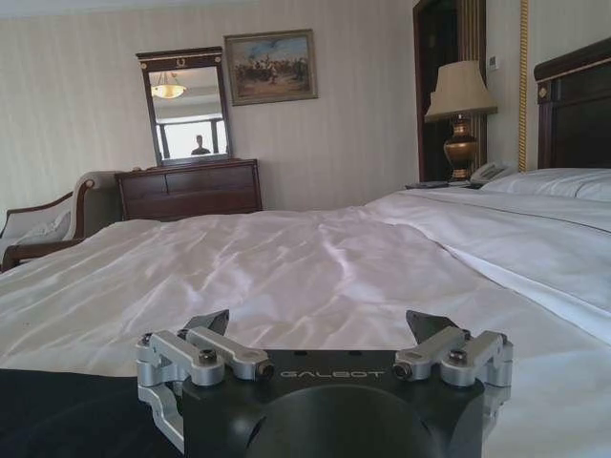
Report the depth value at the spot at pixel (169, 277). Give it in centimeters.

78.6 centimeters

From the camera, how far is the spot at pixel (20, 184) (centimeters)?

342.5 centimeters

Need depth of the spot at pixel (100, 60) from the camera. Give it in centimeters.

330.0 centimeters

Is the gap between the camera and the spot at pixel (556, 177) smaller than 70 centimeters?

no

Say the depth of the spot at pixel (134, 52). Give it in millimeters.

3310 millimeters

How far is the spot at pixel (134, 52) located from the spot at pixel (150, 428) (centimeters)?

373.4 centimeters

